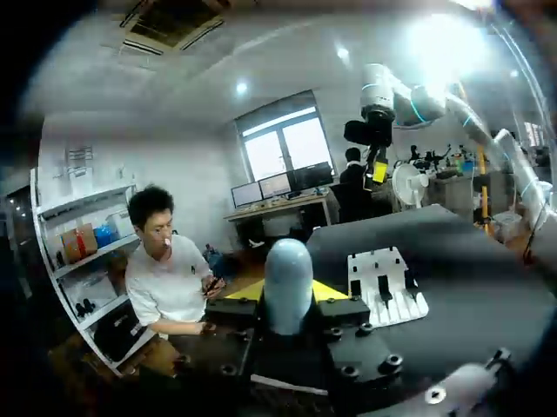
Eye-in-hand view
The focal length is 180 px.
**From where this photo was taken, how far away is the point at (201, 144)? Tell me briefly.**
Approximately 9.0 feet.

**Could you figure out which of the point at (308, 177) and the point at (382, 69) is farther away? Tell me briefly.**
The more distant is the point at (308, 177).

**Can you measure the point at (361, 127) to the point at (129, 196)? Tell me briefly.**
Somewhere around 6.4 feet.

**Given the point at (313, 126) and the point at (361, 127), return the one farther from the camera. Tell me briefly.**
The point at (313, 126) is farther.

